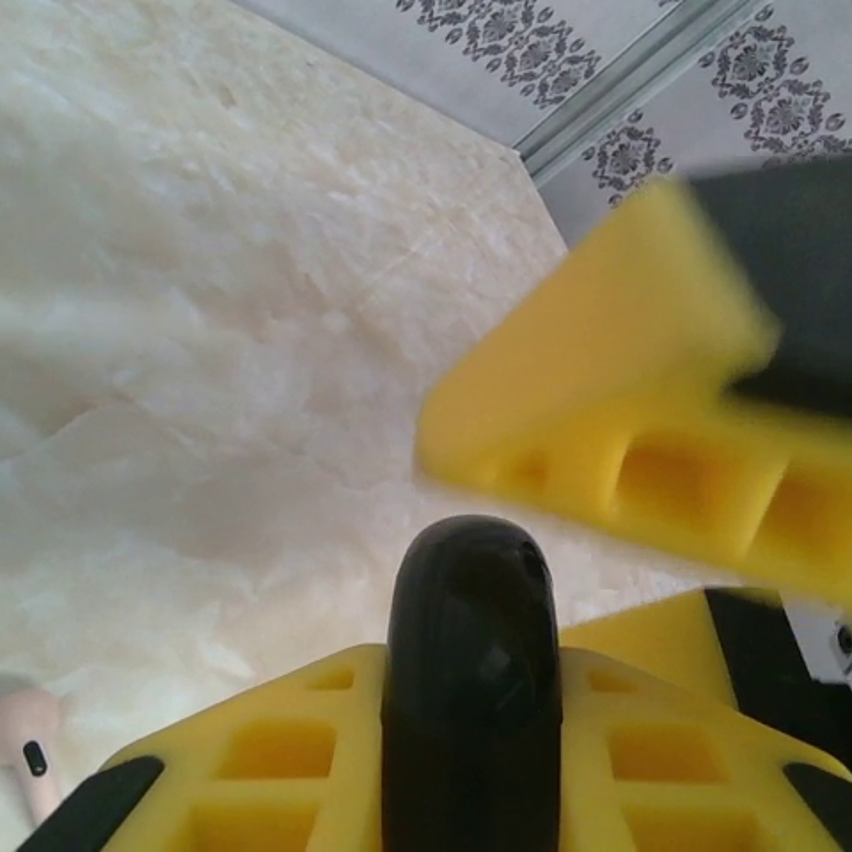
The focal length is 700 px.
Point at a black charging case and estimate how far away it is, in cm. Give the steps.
Location: (471, 595)
Opposite edges: (384, 683), (560, 683)
Size in pixels = 560 - 384 = 176 px
Real size ≈ 1.8 cm
Distance from the camera = focal length × real size / size in pixels = 700 × 1.8 / 176 = 7.2 cm
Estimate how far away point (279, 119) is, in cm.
37.0
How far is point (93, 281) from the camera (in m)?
0.23
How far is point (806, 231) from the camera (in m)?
0.07
